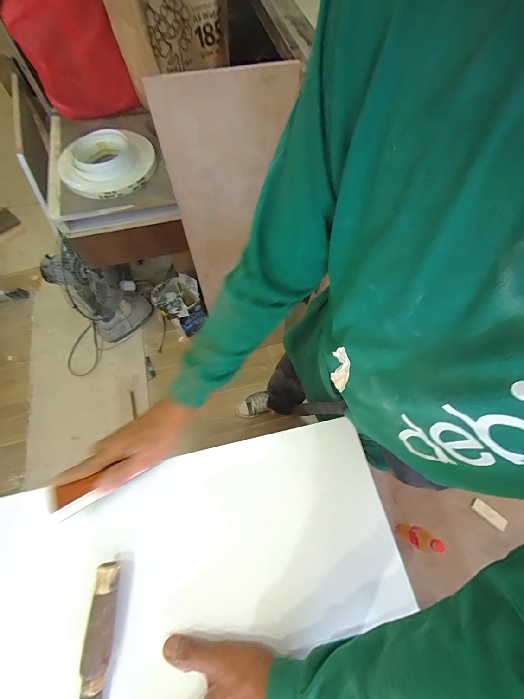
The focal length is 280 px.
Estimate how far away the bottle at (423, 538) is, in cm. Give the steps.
Edges: (397, 525), (443, 553)
True span ~ 15.6 cm
Span in pixels = sqrt((443 - 397)**2 + (553 - 525)**2) = 54 px
Distance from the camera = focal length * true span / span in pixels = 280 * 15.6 / 54 = 80.9 cm
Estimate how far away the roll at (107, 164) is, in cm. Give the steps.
Edges: (57, 164), (157, 164)
True span ~ 29.1 cm
Span in pixels = 157 - 57 = 100 px
Distance from the camera = focal length * true span / span in pixels = 280 * 29.1 / 100 = 81.5 cm
